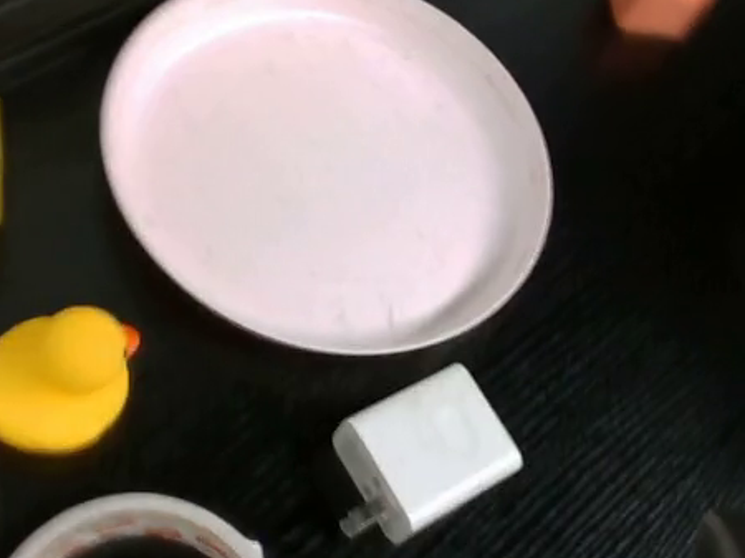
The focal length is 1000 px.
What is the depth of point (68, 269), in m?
0.39
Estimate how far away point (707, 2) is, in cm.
50.5
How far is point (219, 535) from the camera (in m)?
0.34
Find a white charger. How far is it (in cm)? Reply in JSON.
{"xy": [424, 451], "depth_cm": 35.5}
